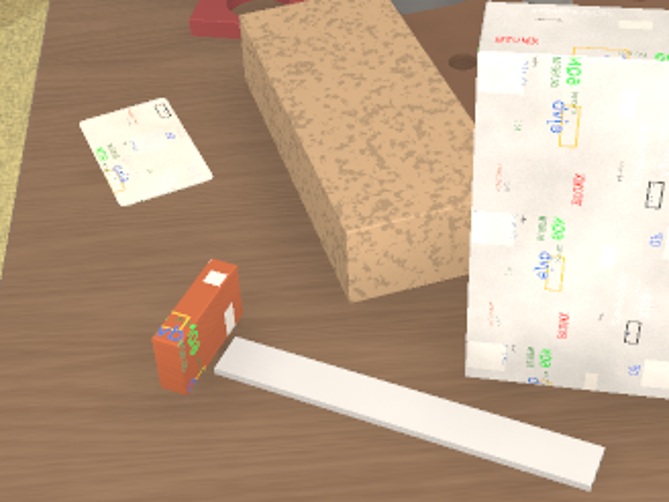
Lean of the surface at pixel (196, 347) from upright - 0 degrees
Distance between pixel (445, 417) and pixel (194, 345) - 0.12 metres
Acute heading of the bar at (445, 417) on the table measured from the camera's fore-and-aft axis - 64 degrees
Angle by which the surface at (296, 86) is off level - 0 degrees
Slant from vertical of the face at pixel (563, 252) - 0 degrees
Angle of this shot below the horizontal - 42 degrees
